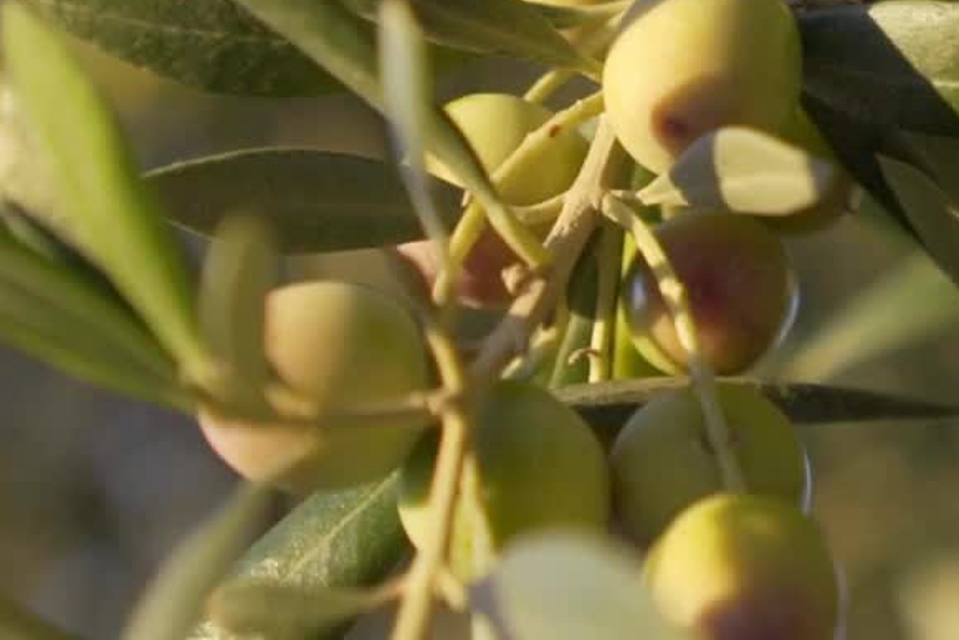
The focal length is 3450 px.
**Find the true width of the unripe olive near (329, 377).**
1.6 cm

